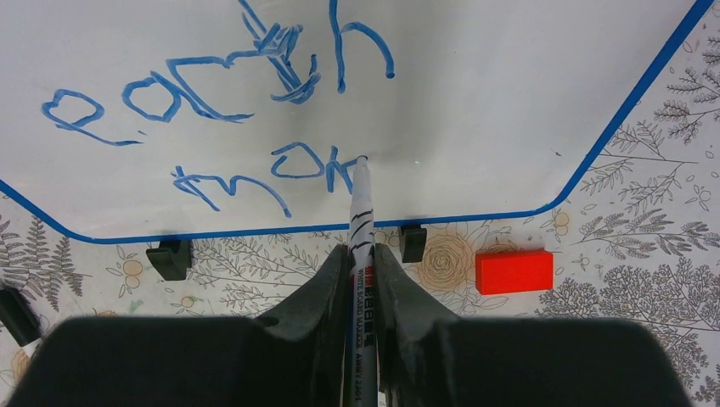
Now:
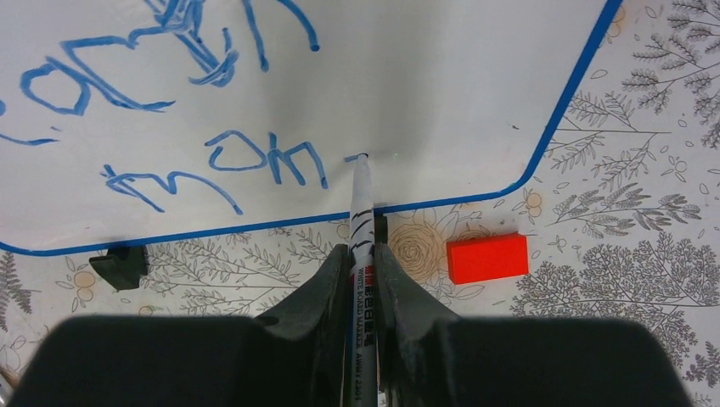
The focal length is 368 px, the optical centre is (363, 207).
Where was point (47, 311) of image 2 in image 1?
[96, 295]
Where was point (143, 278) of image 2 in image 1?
[187, 270]
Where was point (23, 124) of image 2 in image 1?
[114, 127]
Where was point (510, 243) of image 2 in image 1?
[536, 259]
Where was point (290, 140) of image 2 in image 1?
[350, 153]
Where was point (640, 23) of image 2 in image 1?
[676, 57]
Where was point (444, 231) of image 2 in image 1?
[474, 243]
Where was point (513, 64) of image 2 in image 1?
[566, 99]
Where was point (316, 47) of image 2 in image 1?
[391, 75]
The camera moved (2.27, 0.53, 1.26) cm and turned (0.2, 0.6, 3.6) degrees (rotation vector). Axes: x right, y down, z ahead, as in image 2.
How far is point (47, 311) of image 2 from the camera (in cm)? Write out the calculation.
Match in image 1: (96, 295)
Lens distortion: small
Without the rotation = (96, 295) rotated by (-0.2, -0.6, -3.6) degrees = (96, 314)
Disparity in x = 96 - 47 = 49 px
Pixels from centre = 96 - 363 = -267 px
Depth = (focal length · move right - pixels from centre · move ahead) / disparity = (368 · 2.27 - (-267) · 1.26) / 49 = (835.36 - (-336.42)) / 49 = 1171.78 / 49 = 23.9 cm
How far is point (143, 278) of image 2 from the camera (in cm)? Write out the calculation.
Match in image 1: (187, 270)
Lens distortion: small
Without the rotation = (187, 270) rotated by (-0.2, -0.6, -3.6) degrees = (187, 283)
Disparity in x = 187 - 143 = 44 px
Pixels from centre = 187 - 363 = -176 px
Depth = (focal length · move right - pixels from centre · move ahead) / disparity = (368 · 2.27 - (-176) · 1.26) / 44 = (835.36 - (-221.76)) / 44 = 1057.12 / 44 = 24.0 cm
